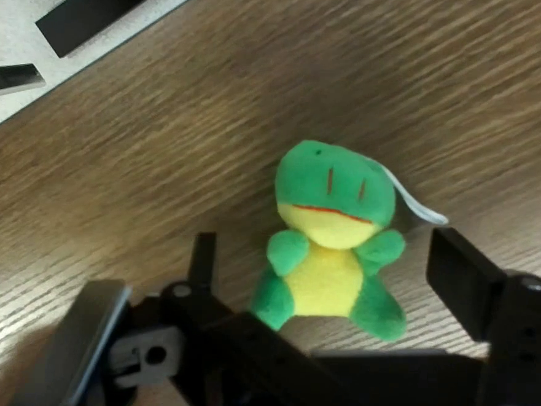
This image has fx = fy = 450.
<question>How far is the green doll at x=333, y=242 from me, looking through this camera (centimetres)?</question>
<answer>~15.0 cm</answer>
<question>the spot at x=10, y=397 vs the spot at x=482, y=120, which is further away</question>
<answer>the spot at x=10, y=397</answer>
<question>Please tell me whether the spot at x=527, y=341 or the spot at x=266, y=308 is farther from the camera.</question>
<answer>the spot at x=266, y=308</answer>
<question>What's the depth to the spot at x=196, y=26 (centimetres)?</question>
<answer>~14.7 cm</answer>
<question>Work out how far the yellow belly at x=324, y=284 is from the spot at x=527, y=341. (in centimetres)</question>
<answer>~6.8 cm</answer>
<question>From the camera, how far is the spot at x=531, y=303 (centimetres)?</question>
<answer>~11.4 cm</answer>
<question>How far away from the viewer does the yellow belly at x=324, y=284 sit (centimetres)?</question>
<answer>~15.3 cm</answer>
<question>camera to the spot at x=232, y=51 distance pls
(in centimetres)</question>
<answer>~14.9 cm</answer>
